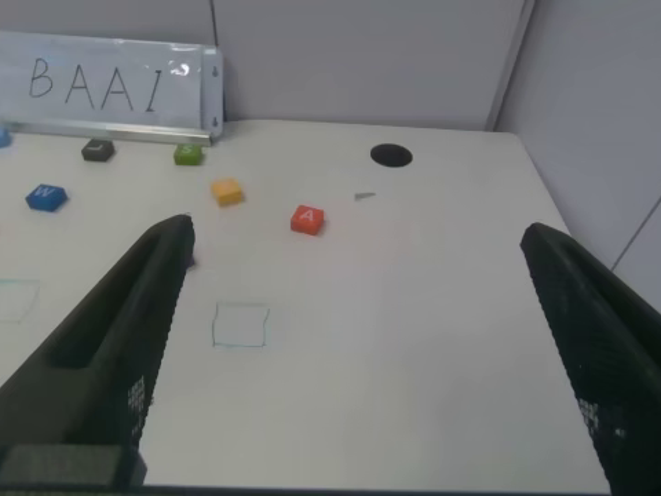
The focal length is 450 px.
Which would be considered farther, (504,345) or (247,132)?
(247,132)

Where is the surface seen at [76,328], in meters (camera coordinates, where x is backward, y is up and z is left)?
(-0.082, -0.015, 0.048)

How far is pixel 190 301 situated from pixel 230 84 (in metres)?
0.360

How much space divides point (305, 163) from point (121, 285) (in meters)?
0.526

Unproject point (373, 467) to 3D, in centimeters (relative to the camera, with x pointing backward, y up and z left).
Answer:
(-32.5, -16.1, -3.2)

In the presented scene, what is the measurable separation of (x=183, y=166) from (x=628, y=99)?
1.687ft

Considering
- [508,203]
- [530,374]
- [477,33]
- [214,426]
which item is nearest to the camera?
[214,426]

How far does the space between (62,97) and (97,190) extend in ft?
0.587

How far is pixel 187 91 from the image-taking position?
0.603 meters

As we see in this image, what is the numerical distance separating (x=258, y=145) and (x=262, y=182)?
0.288 feet

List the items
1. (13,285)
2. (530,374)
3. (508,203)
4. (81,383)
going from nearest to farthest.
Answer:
(81,383), (530,374), (13,285), (508,203)

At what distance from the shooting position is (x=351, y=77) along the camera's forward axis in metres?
0.643

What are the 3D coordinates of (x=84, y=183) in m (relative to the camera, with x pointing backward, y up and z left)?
(-0.549, 0.080, 0.306)

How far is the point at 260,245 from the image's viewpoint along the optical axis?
486mm

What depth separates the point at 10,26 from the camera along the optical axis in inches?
23.33

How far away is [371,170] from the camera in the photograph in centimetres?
60.0

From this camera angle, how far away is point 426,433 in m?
0.346

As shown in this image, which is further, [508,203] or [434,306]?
[508,203]

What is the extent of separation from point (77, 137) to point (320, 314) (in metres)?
0.456

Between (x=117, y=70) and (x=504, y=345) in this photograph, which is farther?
(x=117, y=70)

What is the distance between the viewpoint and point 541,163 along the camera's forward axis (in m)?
0.621

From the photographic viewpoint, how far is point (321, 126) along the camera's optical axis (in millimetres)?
677

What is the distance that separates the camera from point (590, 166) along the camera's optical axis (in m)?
0.518
